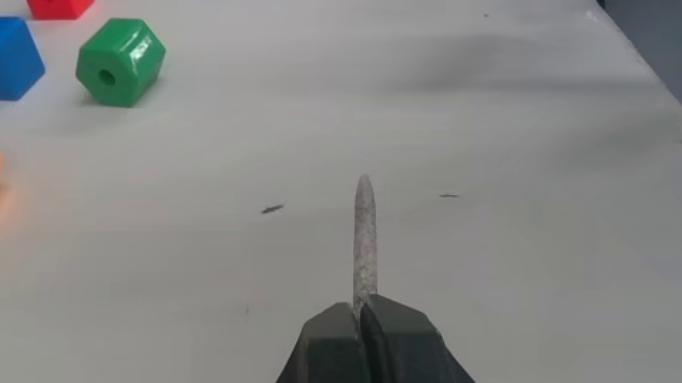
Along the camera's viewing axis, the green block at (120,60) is 24.2 centimeters out.
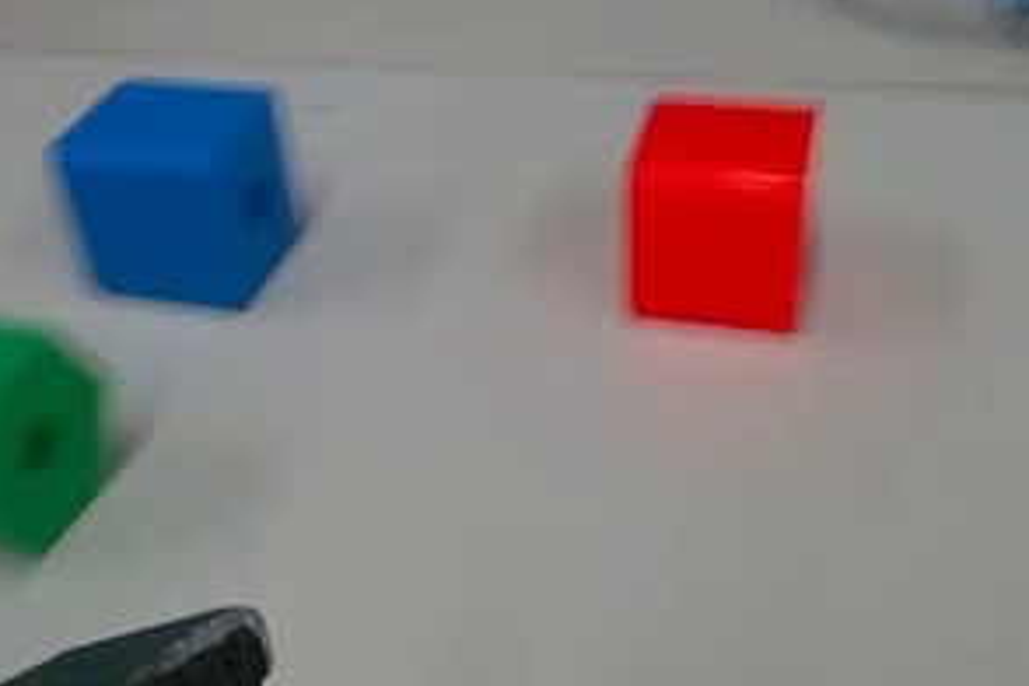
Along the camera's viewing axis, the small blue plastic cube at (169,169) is 22.0 centimeters out.
